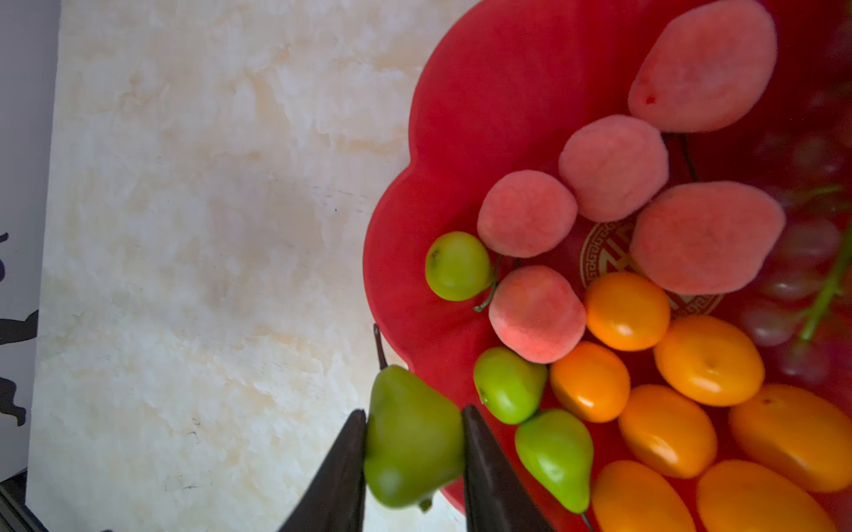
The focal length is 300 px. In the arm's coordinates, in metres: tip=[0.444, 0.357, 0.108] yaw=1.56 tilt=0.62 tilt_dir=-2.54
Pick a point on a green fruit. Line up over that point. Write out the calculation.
Green fruit: at (510, 379)
Where the gripper would land: (413, 424)
Error right in the picture ~ 0.026 m
Error up in the picture ~ -0.002 m
Picture right, in the arm's axes = (cos(yaw), sin(yaw)) = (cos(1.56), sin(1.56)) = (0.011, 1.000)
Picture up, in the arm's axes = (-sin(yaw), cos(yaw)) = (-1.000, 0.011)
Move = error right * picture right + error up * picture up = 0.026 * (0.011, 1.000) + (-0.002) * (-1.000, 0.011) = (0.002, 0.026) m
New position = tip + move = (0.444, 0.357) + (0.002, 0.026) = (0.446, 0.383) m
Distance to move = sqrt(0.002**2 + 0.026**2) = 0.026 m
Lined up before moving (within 0.02 m)? 0.026 >= 0.02, so no
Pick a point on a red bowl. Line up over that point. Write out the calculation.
Red bowl: at (530, 69)
Where the gripper would land: (413, 424)
Error right in the picture ~ 0.036 m
Error up in the picture ~ 0.128 m
Picture right, in the arm's axes = (cos(yaw), sin(yaw)) = (cos(1.56), sin(1.56)) = (0.011, 1.000)
Picture up, in the arm's axes = (-sin(yaw), cos(yaw)) = (-1.000, 0.011)
Move = error right * picture right + error up * picture up = 0.036 * (0.011, 1.000) + 0.128 * (-1.000, 0.011) = (-0.128, 0.037) m
New position = tip + move = (0.444, 0.357) + (-0.128, 0.037) = (0.316, 0.394) m
Distance to move = sqrt((-0.128)**2 + 0.037**2) = 0.133 m
Lined up before moving (within 0.02 m)? 0.133 >= 0.02, so no
